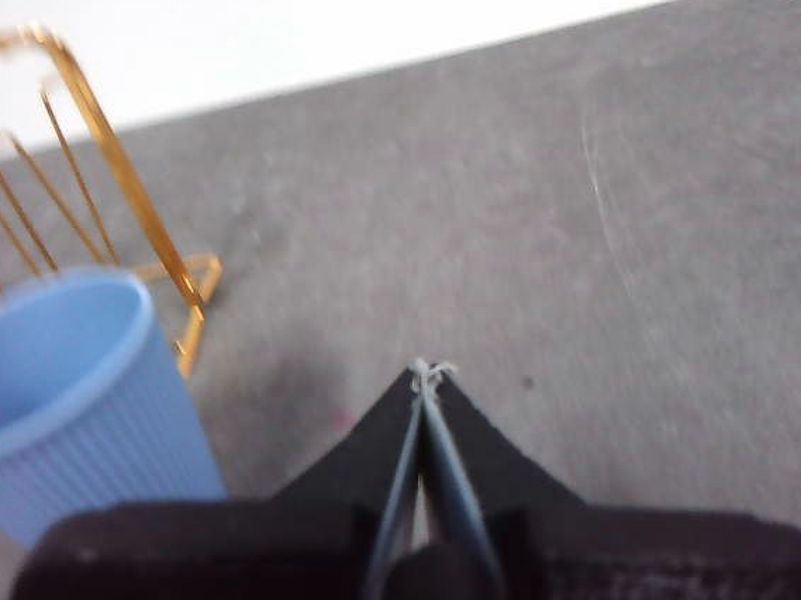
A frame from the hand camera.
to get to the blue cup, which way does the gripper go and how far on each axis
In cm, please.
10.1 centimeters left / 3.9 centimeters down / 5.2 centimeters forward
